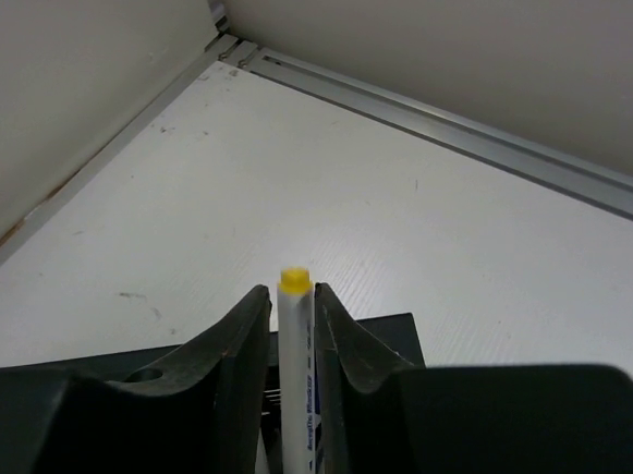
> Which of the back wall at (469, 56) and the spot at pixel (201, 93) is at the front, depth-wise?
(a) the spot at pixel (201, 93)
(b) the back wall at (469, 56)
(b)
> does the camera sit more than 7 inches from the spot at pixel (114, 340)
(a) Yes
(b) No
(a)
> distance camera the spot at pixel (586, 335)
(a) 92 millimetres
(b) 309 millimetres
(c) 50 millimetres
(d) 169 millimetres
(b)
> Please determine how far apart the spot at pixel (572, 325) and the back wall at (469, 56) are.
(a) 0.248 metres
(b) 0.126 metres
(a)
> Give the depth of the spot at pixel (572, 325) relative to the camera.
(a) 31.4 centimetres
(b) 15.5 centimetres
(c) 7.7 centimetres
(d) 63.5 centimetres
(a)
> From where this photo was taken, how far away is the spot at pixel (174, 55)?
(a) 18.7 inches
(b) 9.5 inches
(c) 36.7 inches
(a)
